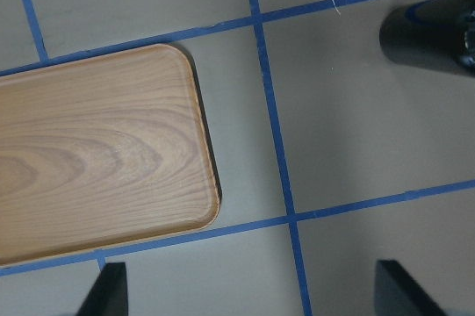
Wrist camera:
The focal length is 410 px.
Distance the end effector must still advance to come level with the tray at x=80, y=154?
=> 12.5 inches
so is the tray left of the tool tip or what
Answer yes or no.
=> yes
